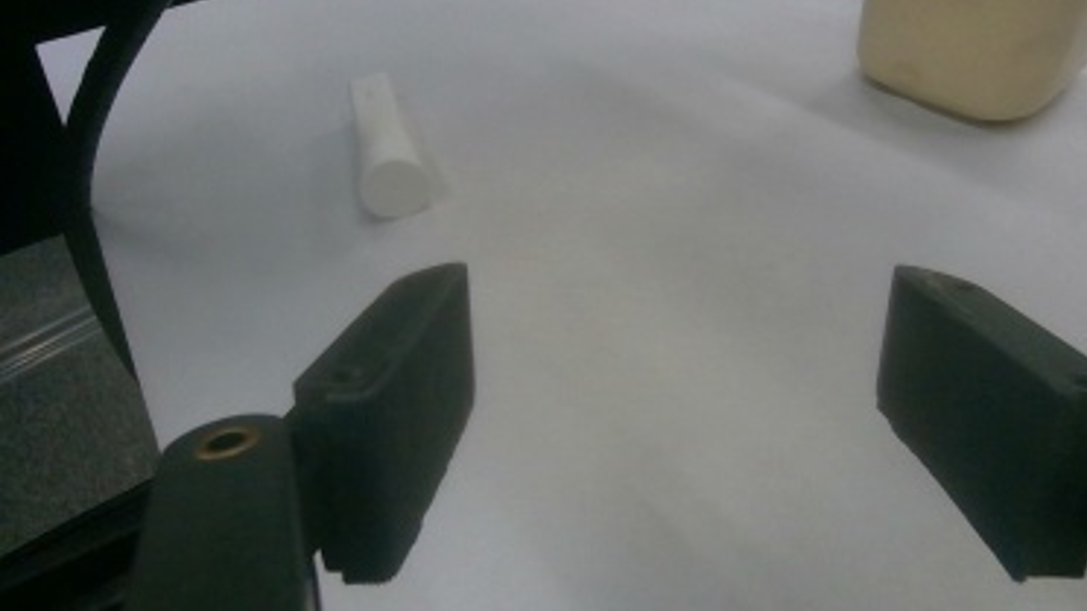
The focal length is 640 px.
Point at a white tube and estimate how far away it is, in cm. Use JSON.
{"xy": [393, 182], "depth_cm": 24.6}
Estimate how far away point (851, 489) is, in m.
0.165
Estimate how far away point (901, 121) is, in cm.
27.8
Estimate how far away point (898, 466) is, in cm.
16.9
